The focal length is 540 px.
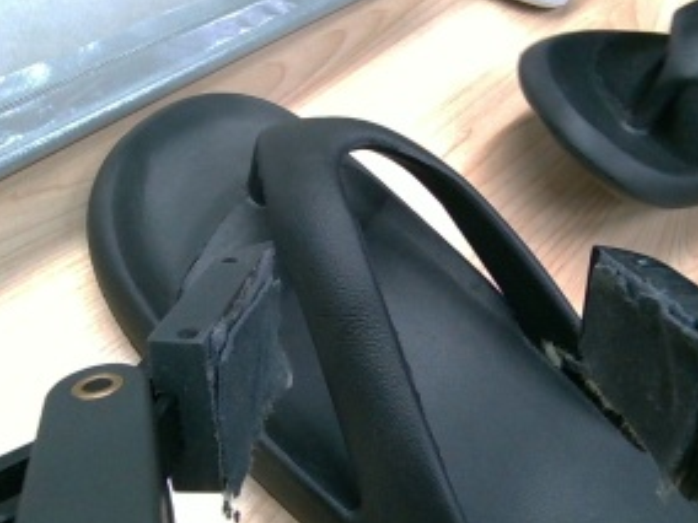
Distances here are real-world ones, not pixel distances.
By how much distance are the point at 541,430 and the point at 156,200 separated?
0.530 feet

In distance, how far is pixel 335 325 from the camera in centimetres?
14.9

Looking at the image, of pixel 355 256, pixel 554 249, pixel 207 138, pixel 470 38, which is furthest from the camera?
pixel 470 38

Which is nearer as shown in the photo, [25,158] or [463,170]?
[25,158]

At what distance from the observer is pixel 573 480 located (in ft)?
0.55

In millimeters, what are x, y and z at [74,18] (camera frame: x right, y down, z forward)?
(-130, -116, 263)

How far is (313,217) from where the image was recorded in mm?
159

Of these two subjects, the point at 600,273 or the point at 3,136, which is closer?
the point at 600,273

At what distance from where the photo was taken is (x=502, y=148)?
28.1 cm

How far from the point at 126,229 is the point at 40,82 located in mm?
95

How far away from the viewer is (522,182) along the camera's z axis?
270 mm

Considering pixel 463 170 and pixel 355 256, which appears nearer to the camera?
pixel 355 256

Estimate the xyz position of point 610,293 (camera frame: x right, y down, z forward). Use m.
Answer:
(0.048, 0.006, 0.095)

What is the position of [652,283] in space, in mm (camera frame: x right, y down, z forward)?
(51, 4, 86)

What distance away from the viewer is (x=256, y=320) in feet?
0.29

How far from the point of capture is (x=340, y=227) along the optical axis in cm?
15.7

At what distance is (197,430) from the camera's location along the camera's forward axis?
7.4cm

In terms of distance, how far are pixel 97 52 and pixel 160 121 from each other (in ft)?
0.21

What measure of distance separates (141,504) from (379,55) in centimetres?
28.9

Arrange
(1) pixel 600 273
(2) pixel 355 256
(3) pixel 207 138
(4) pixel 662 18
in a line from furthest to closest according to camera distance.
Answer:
(4) pixel 662 18
(3) pixel 207 138
(2) pixel 355 256
(1) pixel 600 273

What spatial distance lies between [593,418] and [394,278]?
0.09 meters

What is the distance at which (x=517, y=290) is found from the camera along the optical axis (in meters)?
0.19

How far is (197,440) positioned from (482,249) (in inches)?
5.38
